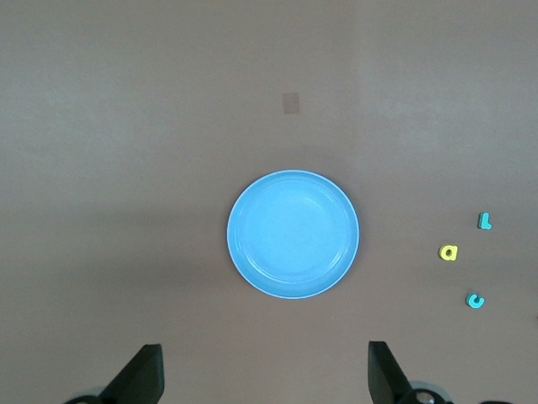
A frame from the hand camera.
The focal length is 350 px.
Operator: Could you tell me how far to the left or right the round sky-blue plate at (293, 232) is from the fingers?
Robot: Right: 0.016 m.
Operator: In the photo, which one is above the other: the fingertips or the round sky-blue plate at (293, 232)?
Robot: The round sky-blue plate at (293, 232).
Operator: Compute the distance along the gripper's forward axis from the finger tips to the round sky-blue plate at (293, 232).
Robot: 0.380 m.
